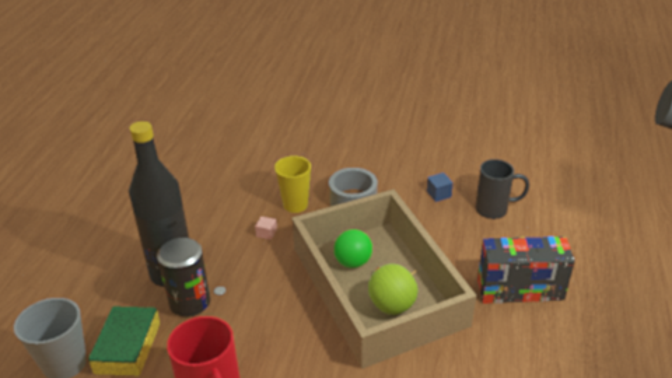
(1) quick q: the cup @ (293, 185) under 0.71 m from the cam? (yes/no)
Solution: No.
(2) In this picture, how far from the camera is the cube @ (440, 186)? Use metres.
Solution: The cube @ (440, 186) sits about 1.44 m away.
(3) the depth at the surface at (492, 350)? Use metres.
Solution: Depth: 1.16 m.
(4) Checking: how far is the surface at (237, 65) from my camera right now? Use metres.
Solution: 1.89 m.
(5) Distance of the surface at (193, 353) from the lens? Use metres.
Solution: Maybe 1.15 m.
